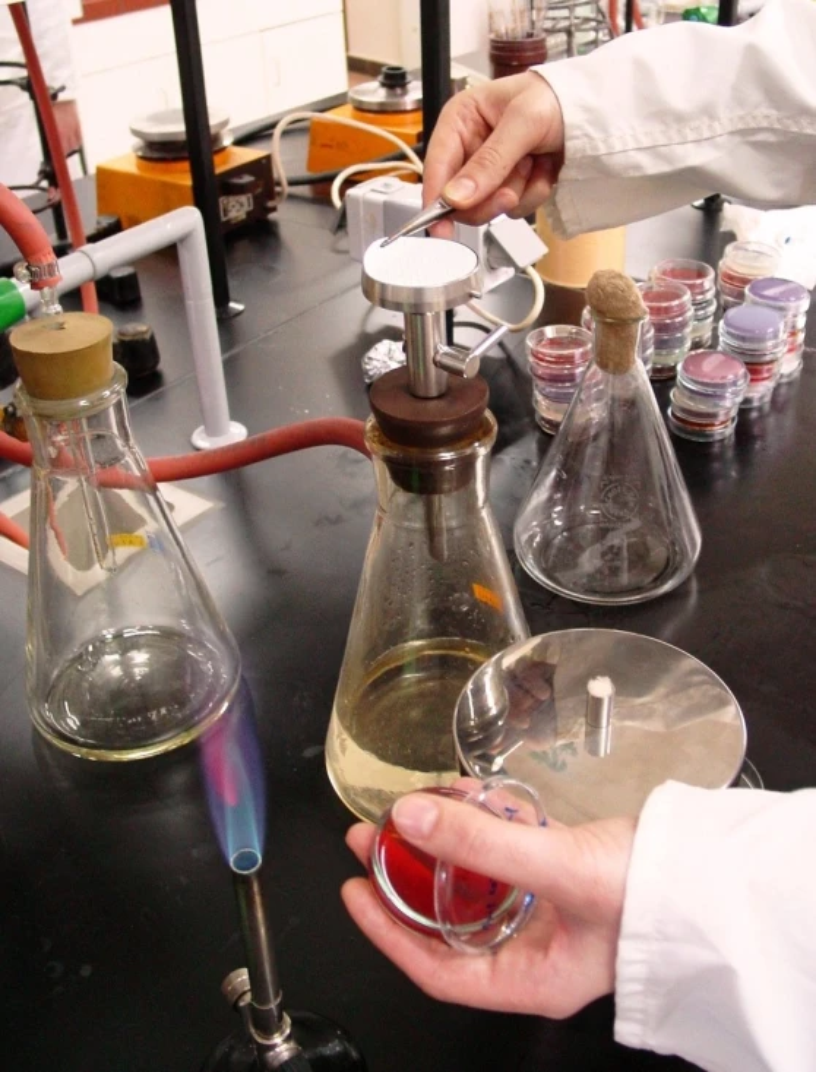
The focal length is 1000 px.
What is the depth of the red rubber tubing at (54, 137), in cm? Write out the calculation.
Endpoints: (16, 0), (93, 312)
Actual size: about 28.1 cm
Apparent size = sqrt((93 - 16)^2 + (312 - 0)^2) = 321 px
Depth = focal length * actual size / apparent size = 1000 * 28.1 / 321 = 87.5 cm
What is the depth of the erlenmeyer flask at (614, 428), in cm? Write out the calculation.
Endpoints: (635, 283), (542, 586)
Actual size: about 20.5 cm
Apparent size = sqrt((635 - 542)^2 + (586 - 283)^2) = 317 px
Depth = focal length * actual size / apparent size = 1000 * 20.5 / 317 = 64.7 cm
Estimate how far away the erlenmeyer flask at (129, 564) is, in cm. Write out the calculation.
Endpoints: (107, 317), (126, 761)
Actual size: about 23.8 cm
Apparent size = sqrt((126 - 107)^2 + (761 - 317)^2) = 444 px
Depth = focal length * actual size / apparent size = 1000 * 23.8 / 444 = 53.6 cm
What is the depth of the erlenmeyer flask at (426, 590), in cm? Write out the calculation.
Endpoints: (488, 410), (439, 784)
Actual size: about 18.3 cm
Apparent size = sqrt((488 - 439)^2 + (784 - 410)^2) = 377 px
Depth = focal length * actual size / apparent size = 1000 * 18.3 / 377 = 48.5 cm
